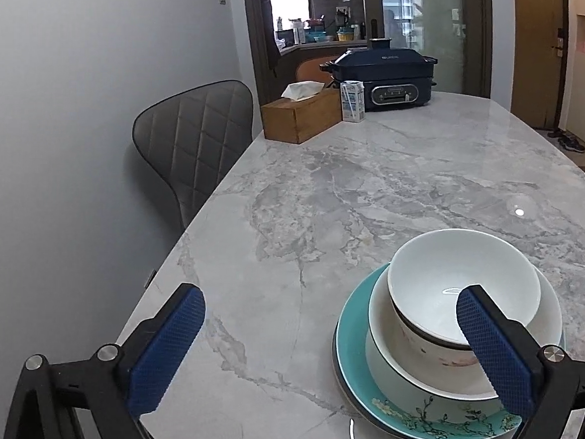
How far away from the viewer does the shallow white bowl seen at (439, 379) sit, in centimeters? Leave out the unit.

18.3

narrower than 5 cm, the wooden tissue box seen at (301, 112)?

No

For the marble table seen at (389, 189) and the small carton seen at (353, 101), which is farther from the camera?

small carton

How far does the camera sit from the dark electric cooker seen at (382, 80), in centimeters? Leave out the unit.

84.9

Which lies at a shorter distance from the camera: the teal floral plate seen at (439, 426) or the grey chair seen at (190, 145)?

teal floral plate

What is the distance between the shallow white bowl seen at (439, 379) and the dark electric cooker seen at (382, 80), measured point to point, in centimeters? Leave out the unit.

82.6

